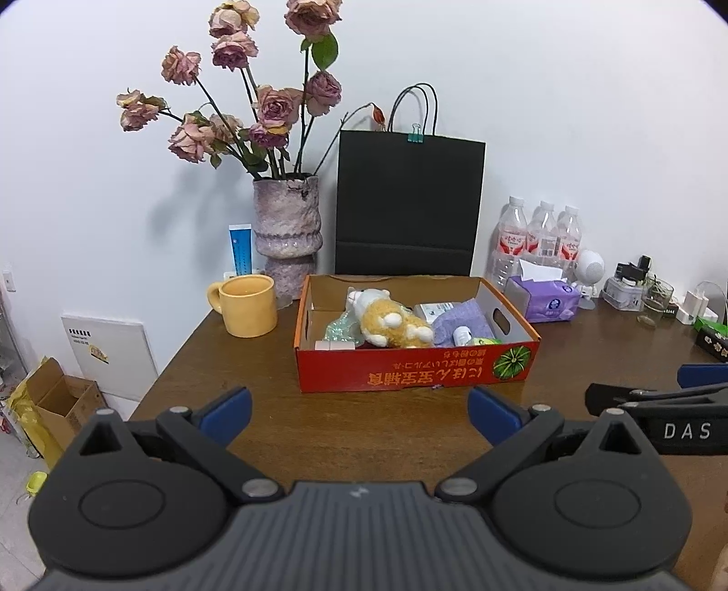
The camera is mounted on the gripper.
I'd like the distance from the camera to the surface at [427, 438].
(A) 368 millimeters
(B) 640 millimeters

A

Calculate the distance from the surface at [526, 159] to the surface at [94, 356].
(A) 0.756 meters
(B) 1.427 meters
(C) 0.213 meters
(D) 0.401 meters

B

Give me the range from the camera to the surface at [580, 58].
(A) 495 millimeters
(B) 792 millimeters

A

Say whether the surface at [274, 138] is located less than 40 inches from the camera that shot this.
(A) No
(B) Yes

B

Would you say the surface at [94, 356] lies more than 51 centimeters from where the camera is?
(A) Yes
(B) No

A

